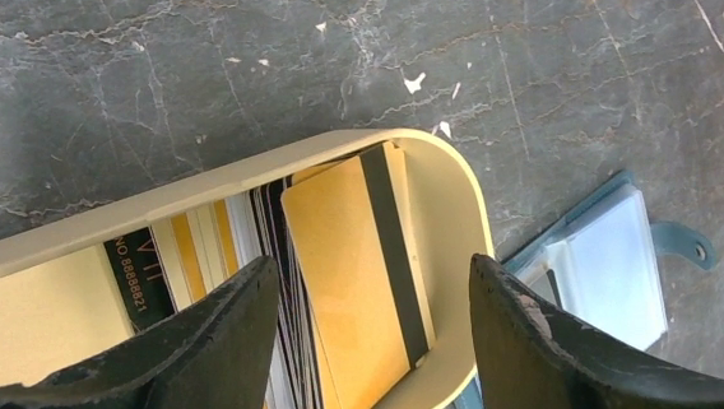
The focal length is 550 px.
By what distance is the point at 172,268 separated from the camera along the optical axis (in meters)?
0.163

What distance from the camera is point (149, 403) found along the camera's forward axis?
0.067 metres

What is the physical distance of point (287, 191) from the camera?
163 mm

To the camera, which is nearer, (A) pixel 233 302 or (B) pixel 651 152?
(A) pixel 233 302

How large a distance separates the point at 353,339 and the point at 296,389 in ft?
0.080

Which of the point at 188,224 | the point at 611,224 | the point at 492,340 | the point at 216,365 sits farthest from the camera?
the point at 611,224

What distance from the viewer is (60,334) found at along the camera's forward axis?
0.540ft

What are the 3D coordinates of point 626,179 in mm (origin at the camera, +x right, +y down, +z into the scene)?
(150, -14, 307)

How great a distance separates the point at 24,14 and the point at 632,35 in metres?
0.285

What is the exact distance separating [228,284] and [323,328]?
6.1cm

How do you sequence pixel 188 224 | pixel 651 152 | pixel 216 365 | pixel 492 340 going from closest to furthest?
pixel 216 365 < pixel 492 340 < pixel 188 224 < pixel 651 152

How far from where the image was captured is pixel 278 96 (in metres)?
0.195

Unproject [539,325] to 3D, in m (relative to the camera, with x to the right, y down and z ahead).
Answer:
(0.031, 0.021, 0.095)

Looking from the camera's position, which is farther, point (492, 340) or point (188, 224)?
point (188, 224)

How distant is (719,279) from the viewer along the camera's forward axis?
38.6cm

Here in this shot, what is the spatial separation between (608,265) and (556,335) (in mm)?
220

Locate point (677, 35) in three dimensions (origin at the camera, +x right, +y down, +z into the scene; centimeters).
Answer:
(18.9, -10.1, 32.1)

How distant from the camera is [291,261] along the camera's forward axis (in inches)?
6.72

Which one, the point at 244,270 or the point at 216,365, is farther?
the point at 244,270

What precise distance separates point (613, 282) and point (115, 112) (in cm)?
25.2

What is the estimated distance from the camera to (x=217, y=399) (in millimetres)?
94

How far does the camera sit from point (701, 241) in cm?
28.9
